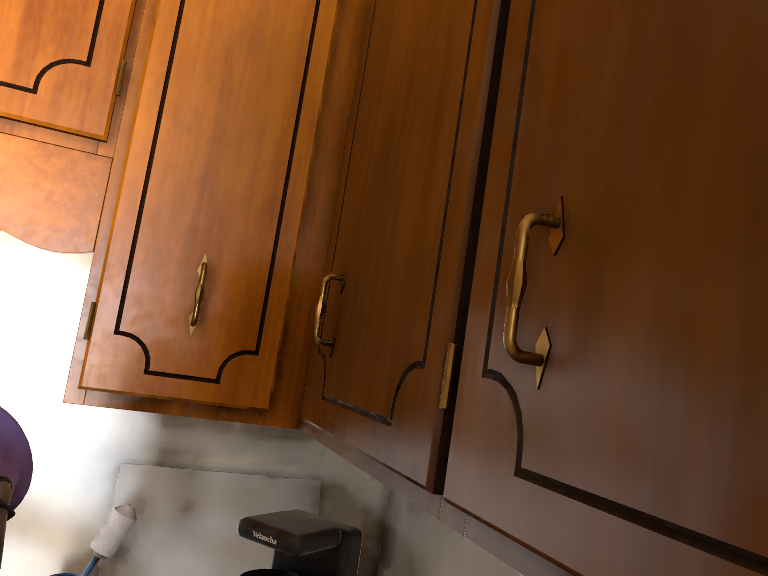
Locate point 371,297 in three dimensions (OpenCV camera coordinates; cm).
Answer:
(-1.5, 1.1, 77.9)

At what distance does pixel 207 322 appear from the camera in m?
1.01

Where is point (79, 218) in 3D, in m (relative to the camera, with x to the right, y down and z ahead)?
(-0.456, -0.104, 0.974)

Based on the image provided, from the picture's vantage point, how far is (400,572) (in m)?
1.30

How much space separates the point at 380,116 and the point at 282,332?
383 mm

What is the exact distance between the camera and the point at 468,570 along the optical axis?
1.06m

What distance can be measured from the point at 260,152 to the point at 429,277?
536 mm

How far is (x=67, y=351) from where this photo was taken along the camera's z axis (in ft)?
4.02

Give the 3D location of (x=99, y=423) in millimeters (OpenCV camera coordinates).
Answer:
(-541, 258, 1236)

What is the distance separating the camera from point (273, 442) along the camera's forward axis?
1346 millimetres

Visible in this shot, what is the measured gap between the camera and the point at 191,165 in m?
1.02

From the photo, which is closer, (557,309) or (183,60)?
(557,309)

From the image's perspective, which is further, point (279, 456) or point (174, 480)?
point (279, 456)

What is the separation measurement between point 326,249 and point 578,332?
2.448 ft

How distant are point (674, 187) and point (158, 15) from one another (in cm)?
91.7

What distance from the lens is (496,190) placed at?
52.9 cm

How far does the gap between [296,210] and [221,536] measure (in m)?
0.66

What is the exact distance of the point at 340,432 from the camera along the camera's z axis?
79.6 cm

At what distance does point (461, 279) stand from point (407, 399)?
0.13m

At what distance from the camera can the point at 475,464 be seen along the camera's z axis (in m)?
0.48

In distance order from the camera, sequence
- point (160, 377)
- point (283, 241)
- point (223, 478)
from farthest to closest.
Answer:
point (223, 478) > point (283, 241) > point (160, 377)

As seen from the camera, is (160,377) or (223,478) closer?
(160,377)

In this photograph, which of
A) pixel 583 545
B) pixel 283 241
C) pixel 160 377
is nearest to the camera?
pixel 583 545
